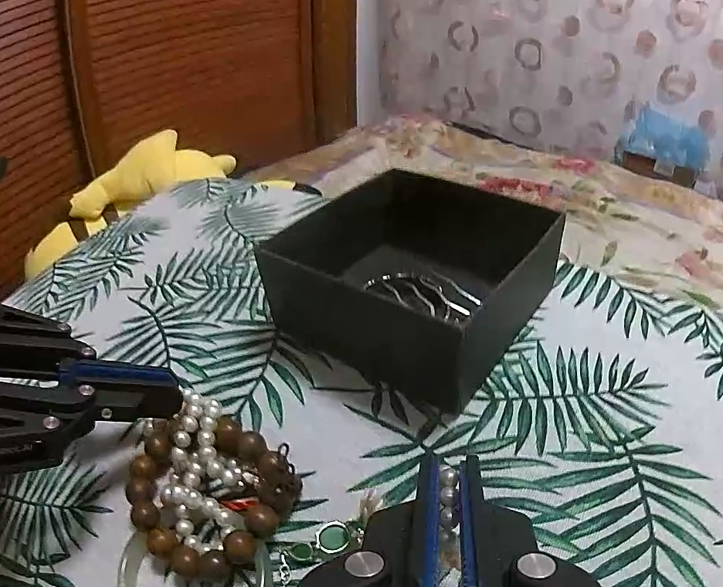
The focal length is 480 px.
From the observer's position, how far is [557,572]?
0.218 ft

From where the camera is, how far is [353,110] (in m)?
2.370

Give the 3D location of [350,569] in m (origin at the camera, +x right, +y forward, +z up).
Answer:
(-0.004, 0.073, -0.047)

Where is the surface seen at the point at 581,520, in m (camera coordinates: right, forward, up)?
(0.088, 0.164, -0.093)

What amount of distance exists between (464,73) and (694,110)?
40.19 inches

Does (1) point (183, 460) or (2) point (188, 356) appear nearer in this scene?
(1) point (183, 460)

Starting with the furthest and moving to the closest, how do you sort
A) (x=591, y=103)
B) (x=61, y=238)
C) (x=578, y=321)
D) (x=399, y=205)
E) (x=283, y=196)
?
(x=591, y=103)
(x=61, y=238)
(x=283, y=196)
(x=399, y=205)
(x=578, y=321)

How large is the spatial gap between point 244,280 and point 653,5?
1.942 meters

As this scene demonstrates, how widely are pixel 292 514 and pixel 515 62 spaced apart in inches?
82.39

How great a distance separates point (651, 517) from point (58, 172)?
109.9 cm

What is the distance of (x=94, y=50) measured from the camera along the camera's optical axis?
30.76 inches

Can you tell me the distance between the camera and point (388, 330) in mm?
214

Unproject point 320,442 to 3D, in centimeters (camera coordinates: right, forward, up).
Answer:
(-2.0, 21.5, -6.9)

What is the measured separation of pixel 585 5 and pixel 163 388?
6.702 ft

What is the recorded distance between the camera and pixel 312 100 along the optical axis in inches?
55.00

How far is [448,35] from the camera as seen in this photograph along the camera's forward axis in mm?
1941

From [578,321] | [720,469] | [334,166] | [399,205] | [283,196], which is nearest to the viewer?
[720,469]

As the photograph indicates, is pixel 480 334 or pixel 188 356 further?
pixel 188 356

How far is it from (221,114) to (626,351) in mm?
1150

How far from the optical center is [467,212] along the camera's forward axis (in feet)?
0.982

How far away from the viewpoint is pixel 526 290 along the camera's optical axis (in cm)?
23.7

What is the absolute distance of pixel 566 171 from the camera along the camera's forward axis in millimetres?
1211

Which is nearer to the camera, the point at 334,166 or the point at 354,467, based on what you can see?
the point at 354,467
